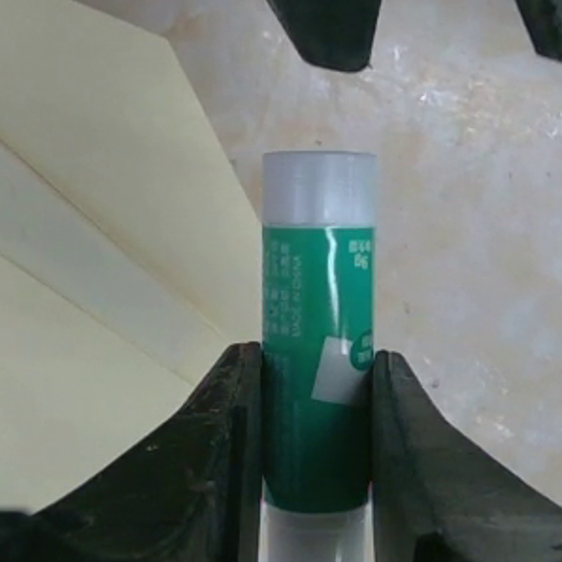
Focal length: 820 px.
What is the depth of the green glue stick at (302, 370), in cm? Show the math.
Physical span ≈ 1.7 cm
Edges: (264, 370), (366, 370)
Span in the image = 366 - 264 = 102 px
Depth = focal length · physical span / span in the image = 820 · 1.7 / 102 = 13.7 cm
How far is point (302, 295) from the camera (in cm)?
13.2
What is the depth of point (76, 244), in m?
0.26
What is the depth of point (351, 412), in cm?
13.4
